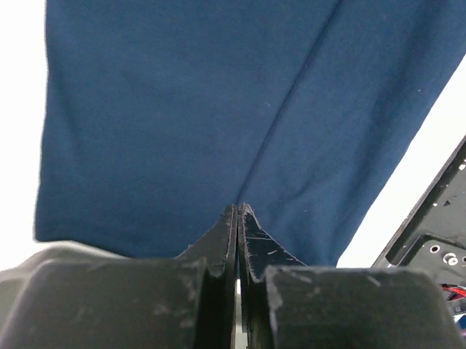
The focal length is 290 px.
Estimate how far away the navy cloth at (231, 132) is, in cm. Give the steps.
Actual size ≈ 34.5 cm
Opposite edges: (44, 132), (416, 132)
Apparent size = 416 - 44 = 372 px
Distance = focal length × actual size / apparent size = 290 × 34.5 / 372 = 26.9 cm
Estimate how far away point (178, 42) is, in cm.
23.3
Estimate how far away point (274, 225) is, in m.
0.300
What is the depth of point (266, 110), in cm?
25.5
